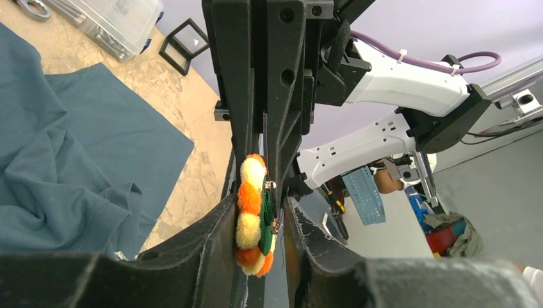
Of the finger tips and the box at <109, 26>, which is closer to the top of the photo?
The box at <109, 26>.
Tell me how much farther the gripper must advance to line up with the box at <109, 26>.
34.6 centimeters.
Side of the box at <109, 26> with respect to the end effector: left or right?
Left.
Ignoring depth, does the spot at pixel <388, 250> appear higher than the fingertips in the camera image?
No.
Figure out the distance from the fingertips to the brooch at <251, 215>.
2.0 centimeters.
